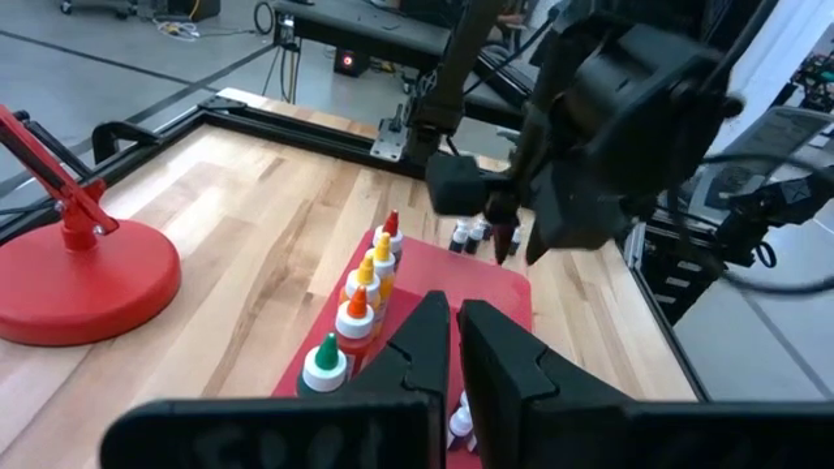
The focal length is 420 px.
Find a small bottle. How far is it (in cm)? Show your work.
Position in the image: (322, 375)
Edge pixels: (304, 364), (345, 364)
Size in pixels = 345 - 304 = 41 px
True size: about 2.6 cm
Depth = focal length * true size / size in pixels = 420 * 2.6 / 41 = 26.6 cm
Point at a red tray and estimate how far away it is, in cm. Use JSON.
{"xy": [435, 269], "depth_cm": 52.1}
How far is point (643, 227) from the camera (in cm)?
69.6
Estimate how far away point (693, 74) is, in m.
0.197
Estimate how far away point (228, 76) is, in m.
3.248
